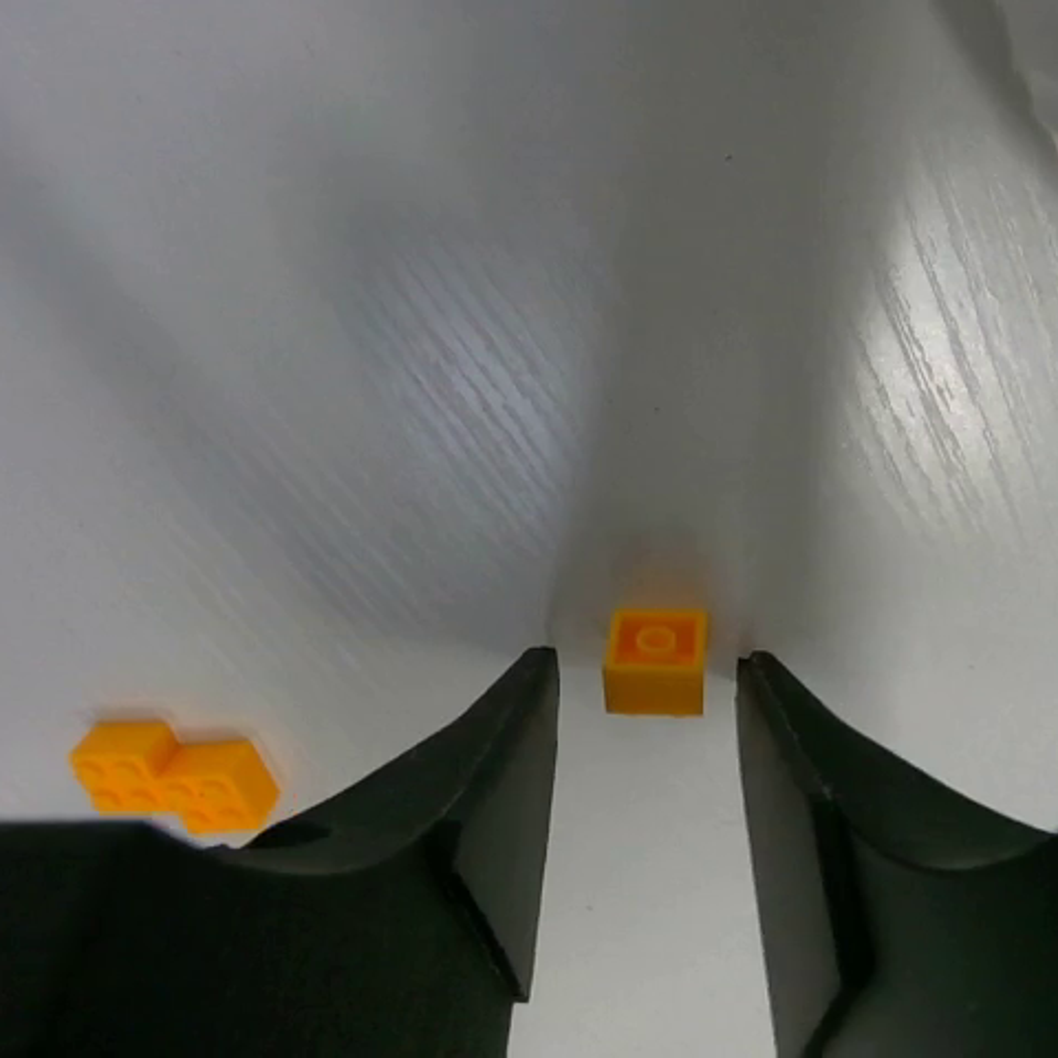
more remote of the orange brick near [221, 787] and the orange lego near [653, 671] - The orange brick.
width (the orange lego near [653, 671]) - 1.6 centimeters.
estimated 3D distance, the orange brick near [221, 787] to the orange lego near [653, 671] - 9.5 centimeters.
